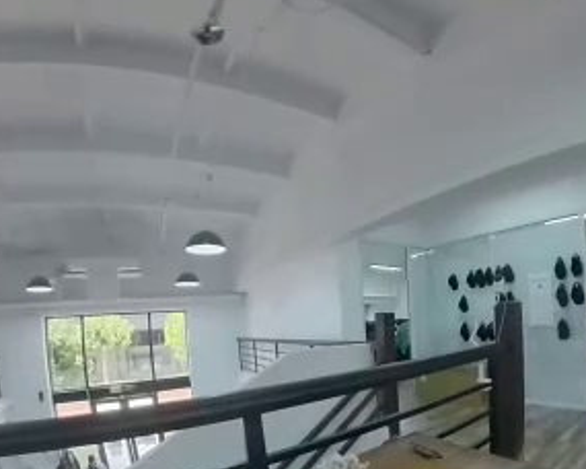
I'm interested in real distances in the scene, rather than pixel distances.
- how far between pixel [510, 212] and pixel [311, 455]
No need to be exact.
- 3.6 m.
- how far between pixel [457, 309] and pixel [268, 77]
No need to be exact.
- 3.9 m.
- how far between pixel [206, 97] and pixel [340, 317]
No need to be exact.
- 3.1 m.
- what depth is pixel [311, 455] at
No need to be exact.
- 2.2 m.
